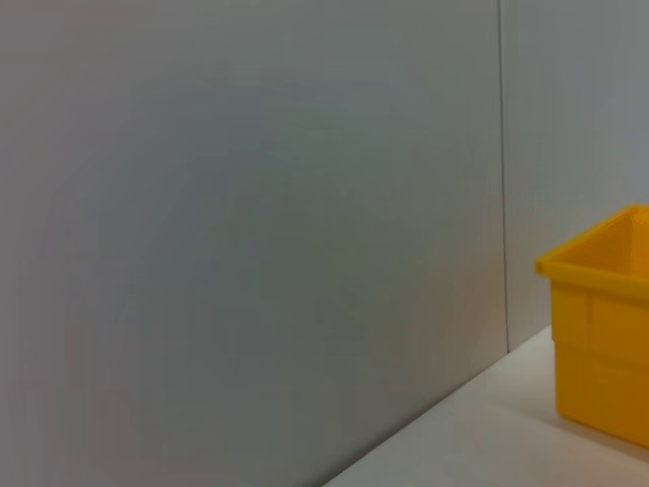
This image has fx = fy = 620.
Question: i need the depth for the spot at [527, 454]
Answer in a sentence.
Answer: Its depth is about 403 mm.

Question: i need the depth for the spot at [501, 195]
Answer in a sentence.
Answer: Its depth is about 480 mm.

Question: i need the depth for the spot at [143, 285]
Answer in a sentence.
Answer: Its depth is about 293 mm.

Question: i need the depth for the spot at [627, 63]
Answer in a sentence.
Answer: Its depth is about 582 mm.

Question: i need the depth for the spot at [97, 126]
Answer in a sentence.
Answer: Its depth is about 266 mm.

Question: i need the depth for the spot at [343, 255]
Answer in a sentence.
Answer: Its depth is about 377 mm.

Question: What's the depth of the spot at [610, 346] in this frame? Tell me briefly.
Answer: Maybe 381 mm.

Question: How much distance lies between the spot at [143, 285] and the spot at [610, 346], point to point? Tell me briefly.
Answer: Somewhere around 279 mm.

